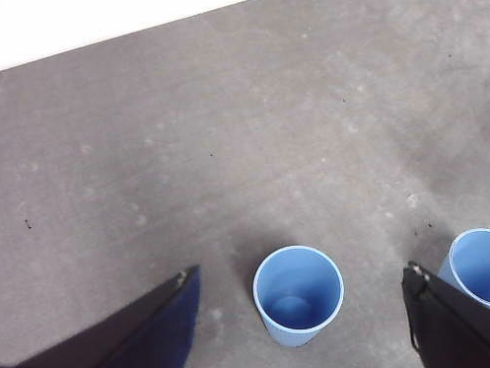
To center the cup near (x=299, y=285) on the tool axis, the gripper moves 0.4 centimeters left and 20.1 centimeters down.
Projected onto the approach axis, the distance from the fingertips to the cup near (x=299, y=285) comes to 30.9 centimeters.
